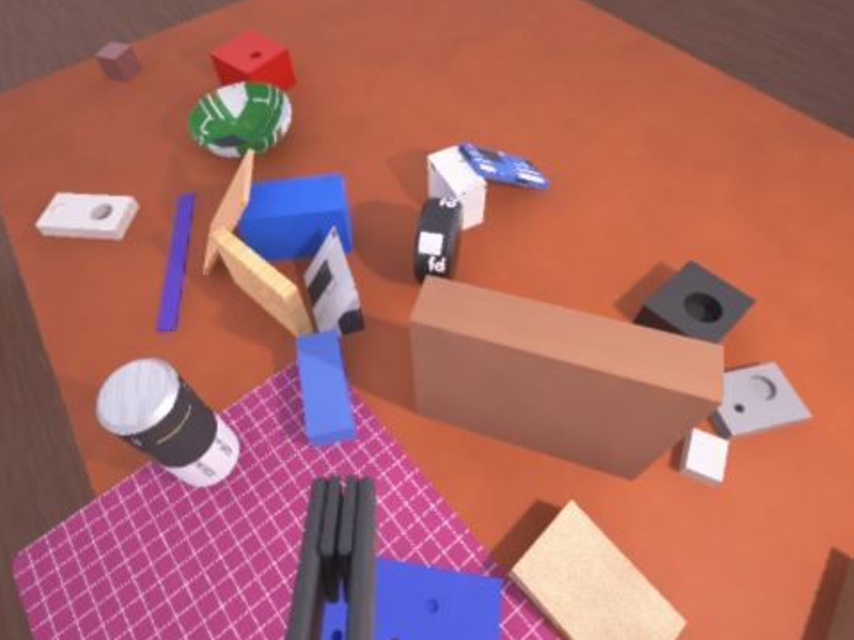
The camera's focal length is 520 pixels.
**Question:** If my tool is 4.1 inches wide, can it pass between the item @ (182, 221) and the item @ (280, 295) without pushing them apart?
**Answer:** No

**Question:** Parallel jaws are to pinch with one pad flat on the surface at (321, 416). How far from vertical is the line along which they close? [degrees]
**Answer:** 0

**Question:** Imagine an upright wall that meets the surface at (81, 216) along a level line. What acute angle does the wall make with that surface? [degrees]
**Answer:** 89

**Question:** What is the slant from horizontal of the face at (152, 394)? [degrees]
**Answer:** 0

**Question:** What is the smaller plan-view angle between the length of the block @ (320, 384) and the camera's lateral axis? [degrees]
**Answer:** 76

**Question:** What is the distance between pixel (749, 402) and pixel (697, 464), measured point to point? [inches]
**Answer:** 3.0

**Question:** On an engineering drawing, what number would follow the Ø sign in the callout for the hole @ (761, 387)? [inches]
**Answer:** 0.9

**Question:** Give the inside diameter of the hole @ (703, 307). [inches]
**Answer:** 1.3

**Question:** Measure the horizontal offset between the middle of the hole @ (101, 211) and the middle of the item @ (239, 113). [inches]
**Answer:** 7.8

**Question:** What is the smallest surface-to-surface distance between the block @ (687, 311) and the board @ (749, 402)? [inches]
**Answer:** 0.6

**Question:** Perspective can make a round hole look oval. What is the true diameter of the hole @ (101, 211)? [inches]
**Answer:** 1.0

